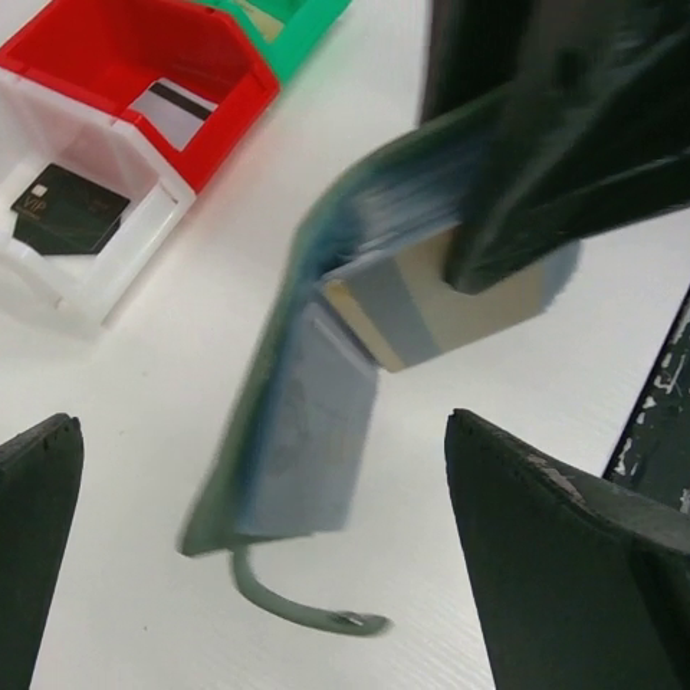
Scanning the photo from its left edge to its right, does the centre come before or after the white bin at pixel (12, 128)? After.
If the camera pans right, does the black card at pixel (68, 209) leave the frame later or earlier than whatever is at the centre right now? Earlier.
